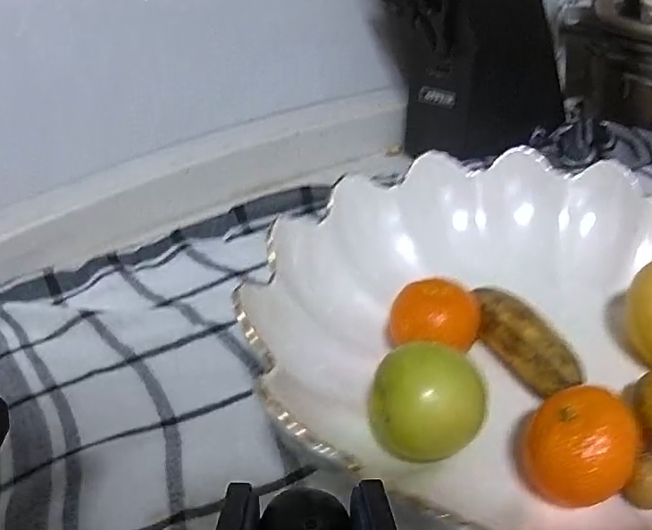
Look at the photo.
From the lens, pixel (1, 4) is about 336 mm away.
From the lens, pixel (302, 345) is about 248 mm away.
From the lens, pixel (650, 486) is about 172 mm away.
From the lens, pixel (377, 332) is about 291 mm away.
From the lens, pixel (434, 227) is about 334 mm away.
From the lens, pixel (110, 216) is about 439 mm away.
